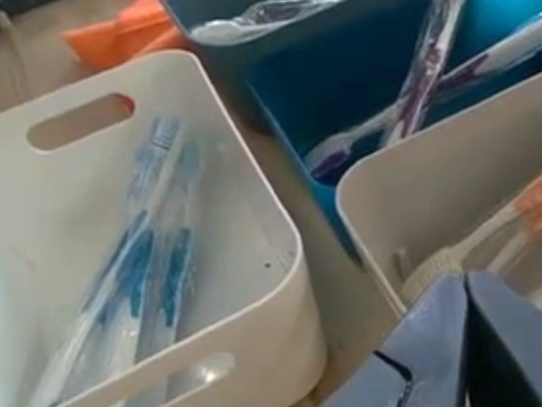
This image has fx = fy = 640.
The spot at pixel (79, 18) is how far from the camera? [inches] 24.4 inches.
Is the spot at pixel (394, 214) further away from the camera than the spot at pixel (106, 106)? Nope.
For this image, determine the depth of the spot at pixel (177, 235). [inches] 13.6 inches.
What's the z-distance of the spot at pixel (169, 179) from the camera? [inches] 13.9 inches.
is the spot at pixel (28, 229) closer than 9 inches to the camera Nope.
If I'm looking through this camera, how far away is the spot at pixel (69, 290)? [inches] 14.6 inches.
